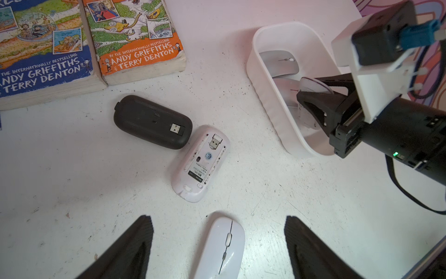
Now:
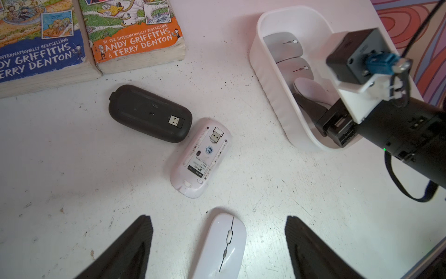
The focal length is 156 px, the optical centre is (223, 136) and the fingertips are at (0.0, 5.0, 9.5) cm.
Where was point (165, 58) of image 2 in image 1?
[167, 70]
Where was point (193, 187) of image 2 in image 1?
[194, 192]
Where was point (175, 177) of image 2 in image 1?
[176, 182]
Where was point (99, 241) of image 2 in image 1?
[102, 245]
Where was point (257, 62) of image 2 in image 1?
[253, 73]
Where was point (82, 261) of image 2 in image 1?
[86, 265]
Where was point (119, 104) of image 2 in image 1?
[124, 113]
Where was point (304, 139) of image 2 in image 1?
[298, 146]
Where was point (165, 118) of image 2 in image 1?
[167, 126]
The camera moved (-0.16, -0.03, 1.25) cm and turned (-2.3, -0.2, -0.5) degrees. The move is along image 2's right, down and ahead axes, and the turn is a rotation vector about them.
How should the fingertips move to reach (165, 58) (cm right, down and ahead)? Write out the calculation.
In image 1: (167, 70)
Lens distortion: small
With the camera's turn undone = (167, 70) rotated by (2.3, 0.2, 0.5) degrees = (167, 62)
Parallax in y = 62 - 58 = 4 px, too small to triangulate
Depth ≈ 25.8 cm
Right of the camera ≈ -9.6 cm
Down from the camera ≈ -12.1 cm
From the fingertips = (right, down, depth) - fingertips = (-9.6, -12.1, 25.8) - (0.0, 5.0, 9.5) = (-9.6, -17.1, 16.3) cm
Between the fingers? no
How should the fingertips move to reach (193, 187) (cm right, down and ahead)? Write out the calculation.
In image 1: (194, 192)
Lens distortion: small
With the camera's turn undone = (194, 192) rotated by (2.3, 0.2, 0.5) degrees = (194, 185)
Parallax in y = 185 - 187 = -2 px, too small to triangulate
Depth ≈ 21.0 cm
Right of the camera ≈ -4.0 cm
Down from the camera ≈ 6.4 cm
From the fingertips = (right, down, depth) - fingertips = (-4.0, 6.4, 21.0) - (0.0, 5.0, 9.5) = (-4.0, 1.4, 11.5) cm
Between the fingers? no
